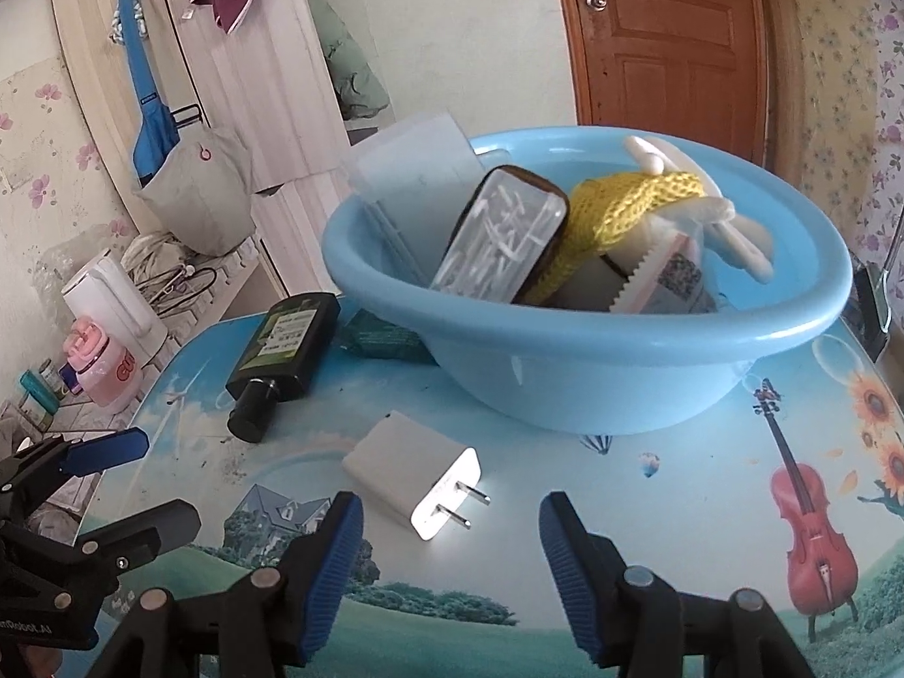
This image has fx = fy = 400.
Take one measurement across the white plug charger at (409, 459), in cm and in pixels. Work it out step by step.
True size ~ 4.9 cm
Edges: (373, 427), (460, 506)
Size in pixels = sqrt((460 - 373)**2 + (506 - 427)**2) = 118 px
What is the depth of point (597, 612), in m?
0.07
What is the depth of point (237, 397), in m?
0.23
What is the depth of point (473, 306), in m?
0.10
